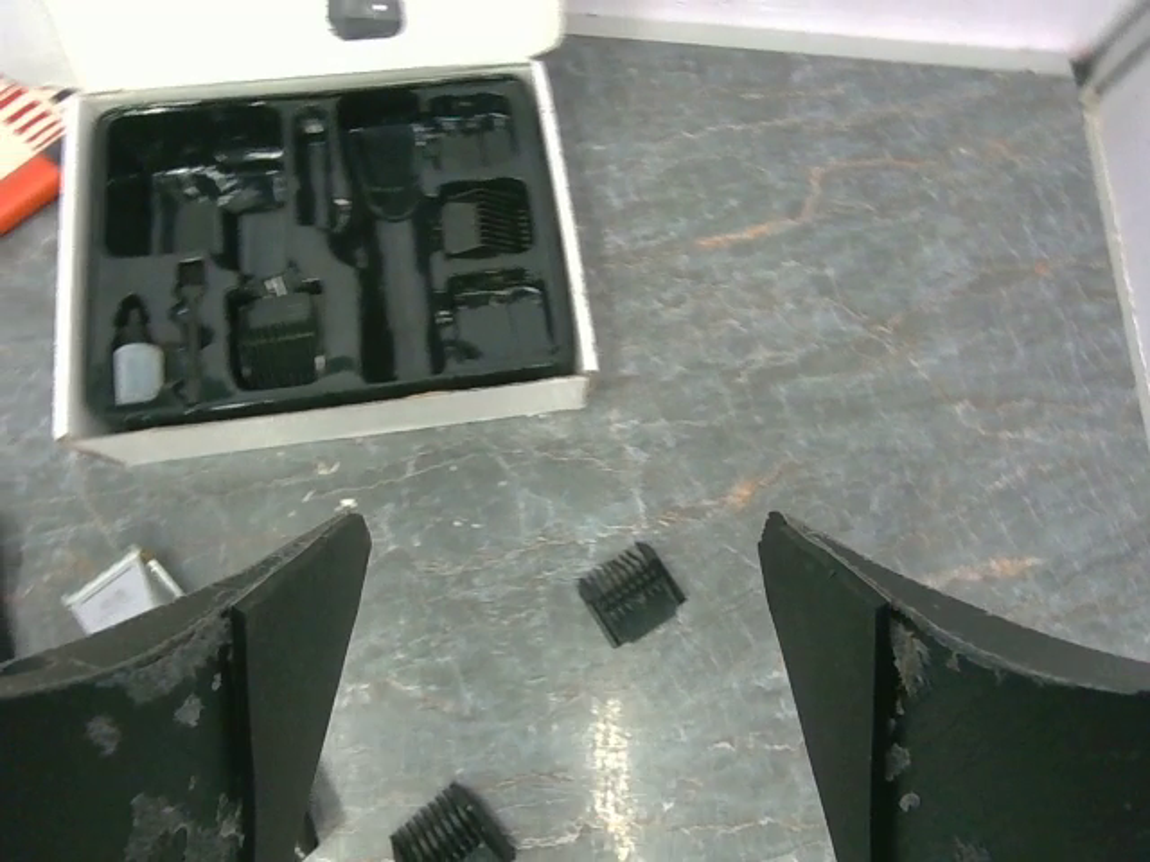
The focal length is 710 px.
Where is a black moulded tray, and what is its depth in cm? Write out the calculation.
Position in the image: (369, 241)
Edges: (89, 273), (555, 218)
Size in the image = √((555 − 89)² + (273 − 218)²) = 469 px
Actual size ≈ 25.5 cm
Distance = focal length × actual size / size in the image = 710 × 25.5 / 469 = 38.6 cm
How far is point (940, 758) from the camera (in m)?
0.079
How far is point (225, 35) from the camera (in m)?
0.395
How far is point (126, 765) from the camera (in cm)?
6.9
